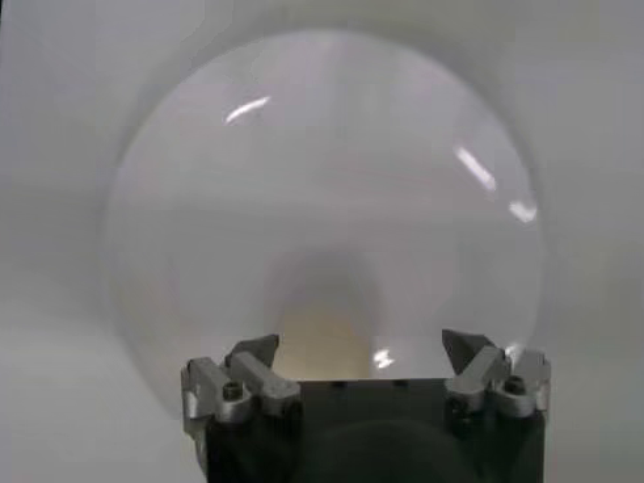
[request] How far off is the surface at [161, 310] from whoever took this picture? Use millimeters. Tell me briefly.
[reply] Roughly 312 mm from the viewpoint.
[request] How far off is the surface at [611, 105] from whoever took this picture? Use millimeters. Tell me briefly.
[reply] Roughly 353 mm from the viewpoint.
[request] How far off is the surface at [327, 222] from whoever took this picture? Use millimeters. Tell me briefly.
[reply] Roughly 329 mm from the viewpoint.
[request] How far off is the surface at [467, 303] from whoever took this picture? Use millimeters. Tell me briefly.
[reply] Roughly 328 mm from the viewpoint.
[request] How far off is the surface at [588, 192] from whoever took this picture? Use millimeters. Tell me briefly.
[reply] Roughly 347 mm from the viewpoint.
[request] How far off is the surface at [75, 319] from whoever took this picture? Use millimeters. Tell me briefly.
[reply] Roughly 317 mm from the viewpoint.
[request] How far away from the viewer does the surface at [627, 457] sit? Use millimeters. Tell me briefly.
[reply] It's 336 mm away.
